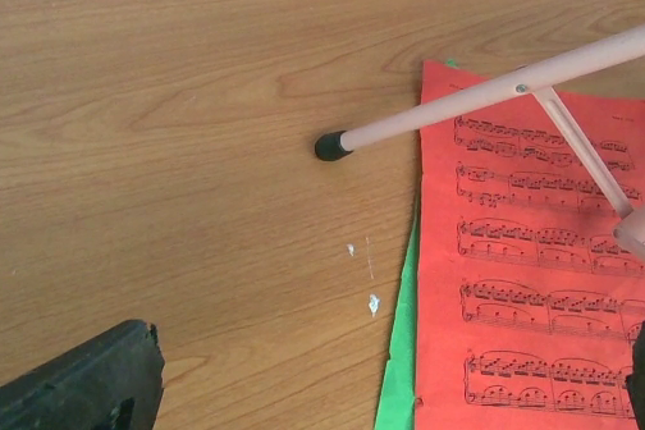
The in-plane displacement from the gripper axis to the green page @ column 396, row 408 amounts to 0.2 centimeters right and 16.6 centimeters down.
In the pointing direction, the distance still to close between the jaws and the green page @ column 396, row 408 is 12.4 centimeters.
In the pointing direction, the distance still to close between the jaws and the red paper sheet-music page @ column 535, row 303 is 19.1 centimeters.
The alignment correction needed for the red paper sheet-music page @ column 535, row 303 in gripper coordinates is 9.4 centimeters right and 14.8 centimeters down.
